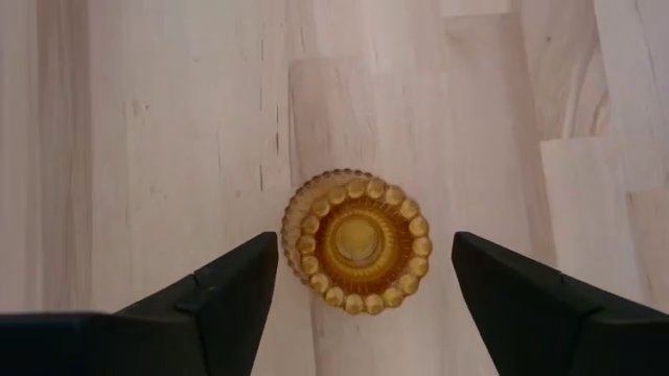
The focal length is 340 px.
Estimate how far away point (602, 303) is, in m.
0.061
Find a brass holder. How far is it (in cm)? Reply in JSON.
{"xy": [356, 243], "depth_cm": 9.9}
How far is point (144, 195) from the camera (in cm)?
18.3
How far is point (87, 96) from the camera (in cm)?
18.7
